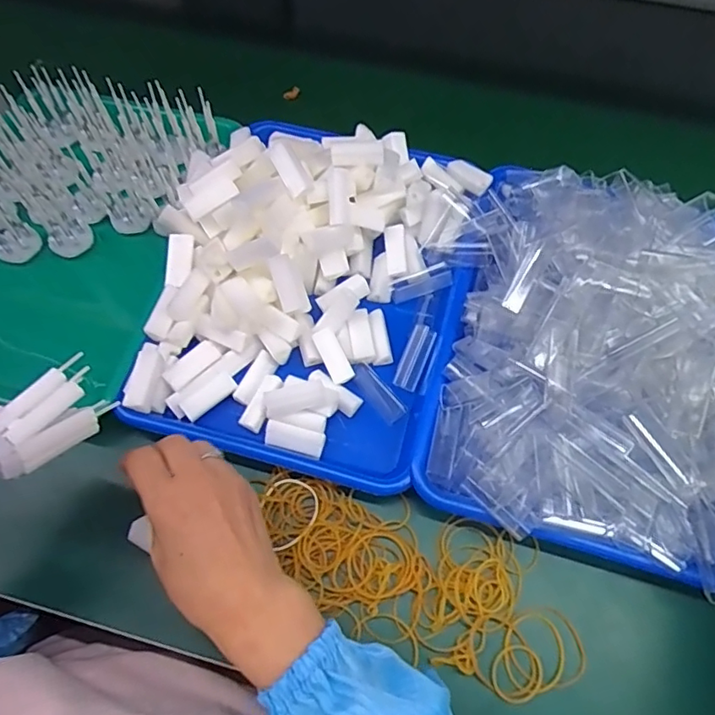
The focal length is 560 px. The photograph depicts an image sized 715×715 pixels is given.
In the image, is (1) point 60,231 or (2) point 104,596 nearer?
(2) point 104,596

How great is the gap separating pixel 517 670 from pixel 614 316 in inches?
9.84

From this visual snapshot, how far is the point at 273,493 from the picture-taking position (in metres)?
0.418

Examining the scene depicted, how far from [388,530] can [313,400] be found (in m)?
0.111

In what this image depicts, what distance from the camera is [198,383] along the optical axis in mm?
442

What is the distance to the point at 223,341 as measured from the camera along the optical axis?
1.486 feet

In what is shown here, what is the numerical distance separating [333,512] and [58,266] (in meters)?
0.346

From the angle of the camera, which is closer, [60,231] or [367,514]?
[367,514]

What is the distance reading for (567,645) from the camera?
38.5 cm

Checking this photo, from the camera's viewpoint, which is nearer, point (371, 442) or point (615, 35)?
point (371, 442)

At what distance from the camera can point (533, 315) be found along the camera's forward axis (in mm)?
422

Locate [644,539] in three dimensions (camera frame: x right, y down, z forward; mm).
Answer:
(193, 123, 376)

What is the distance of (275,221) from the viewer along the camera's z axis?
456 millimetres

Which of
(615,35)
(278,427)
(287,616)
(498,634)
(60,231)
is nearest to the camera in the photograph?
(287,616)

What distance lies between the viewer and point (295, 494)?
42.0cm

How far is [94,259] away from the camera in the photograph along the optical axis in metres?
0.530

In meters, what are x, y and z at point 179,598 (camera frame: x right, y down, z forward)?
(-0.098, 0.133, 0.309)

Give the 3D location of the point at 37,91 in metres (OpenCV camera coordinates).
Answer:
(-0.320, -0.266, 0.559)

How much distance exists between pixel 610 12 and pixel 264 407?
3.038 ft

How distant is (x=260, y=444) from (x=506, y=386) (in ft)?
0.614

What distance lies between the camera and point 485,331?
0.439 metres

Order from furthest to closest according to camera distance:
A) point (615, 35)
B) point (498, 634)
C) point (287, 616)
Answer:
point (615, 35)
point (498, 634)
point (287, 616)

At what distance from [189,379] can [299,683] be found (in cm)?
23.9
